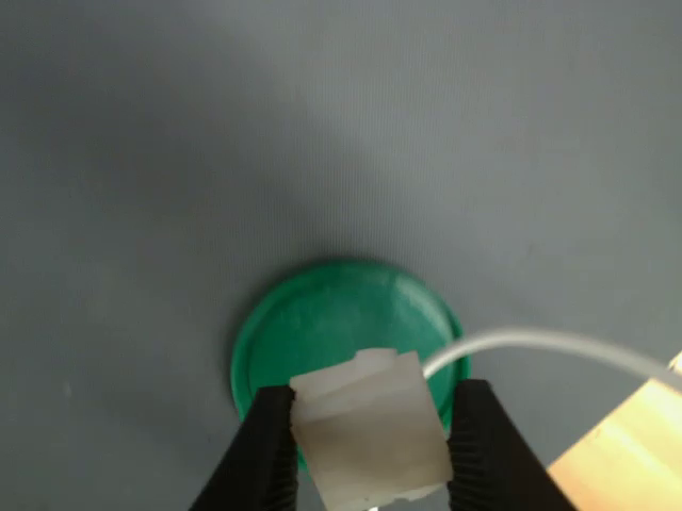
**Question:** Which is closest to the camera between the green lid at pixel (x=331, y=320) and the white terminal at pixel (x=372, y=431)?
A. the green lid
B. the white terminal
**Answer:** B

**Question:** Give the depth of the surface at (x=39, y=211) relative to the camera.
A. 10 cm
B. 21 cm
C. 5 cm
D. 45 cm
**Answer:** B

**Question:** Roughly how far is the green lid at pixel (x=331, y=320) from the surface at (x=599, y=153) in the actual scene?
A. 4 cm
B. 6 cm
C. 11 cm
D. 2 cm
**Answer:** C

